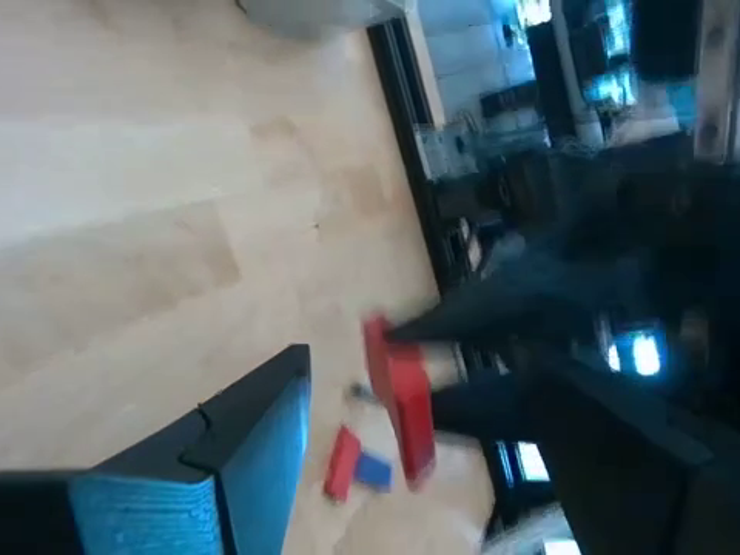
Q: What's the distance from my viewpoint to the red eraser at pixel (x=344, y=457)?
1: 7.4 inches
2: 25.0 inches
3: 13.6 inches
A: 3
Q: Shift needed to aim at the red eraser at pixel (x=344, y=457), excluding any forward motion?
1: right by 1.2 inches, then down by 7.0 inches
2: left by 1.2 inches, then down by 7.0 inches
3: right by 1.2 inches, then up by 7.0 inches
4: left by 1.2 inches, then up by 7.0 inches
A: 2
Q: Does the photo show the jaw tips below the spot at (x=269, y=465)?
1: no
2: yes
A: 1
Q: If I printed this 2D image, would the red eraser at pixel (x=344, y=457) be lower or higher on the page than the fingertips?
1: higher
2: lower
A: 2
